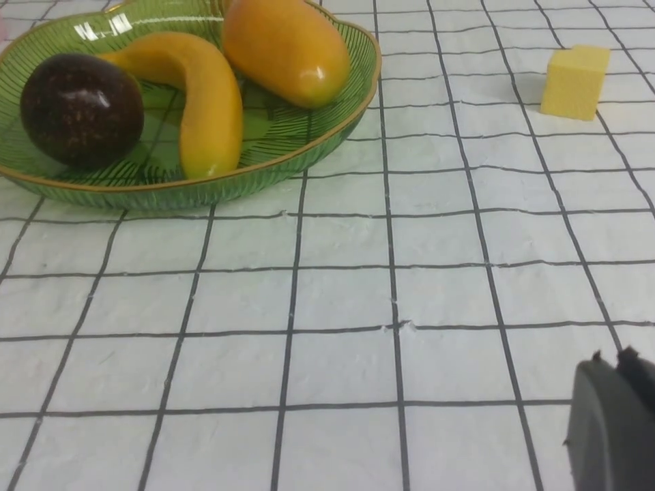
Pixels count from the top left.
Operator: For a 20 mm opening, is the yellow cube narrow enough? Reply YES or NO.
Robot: NO.
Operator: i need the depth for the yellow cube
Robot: The depth is 390 mm.
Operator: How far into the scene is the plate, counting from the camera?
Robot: About 384 mm from the camera.
